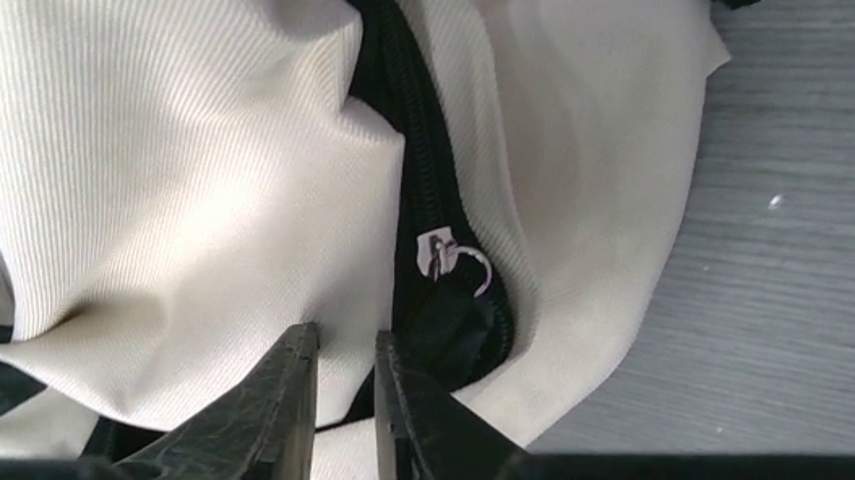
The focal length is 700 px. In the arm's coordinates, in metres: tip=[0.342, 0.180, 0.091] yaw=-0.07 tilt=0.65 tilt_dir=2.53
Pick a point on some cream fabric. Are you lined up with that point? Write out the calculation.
Cream fabric: pixel (25, 125)
Where the gripper would land if lowered straight down: (348, 338)
Error right in the image ≈ -0.050 m
Error up in the image ≈ 0.048 m
Image right, in the arm's axes = (cos(yaw), sin(yaw)) = (cos(-0.07), sin(-0.07)) = (0.998, -0.070)
Image up, in the arm's axes = (-sin(yaw), cos(yaw)) = (0.070, 0.998)
Move = error right × image right + error up × image up = -0.050 × (0.998, -0.070) + 0.048 × (0.070, 0.998) = (-0.047, 0.051) m
Target = tip + move = (0.342, 0.180) + (-0.047, 0.051) = (0.295, 0.231) m
Length of the move = √((-0.047)² + 0.051²) = 0.069 m
Lined up (within 0.02 m)? 0.069 ≥ 0.02, so no
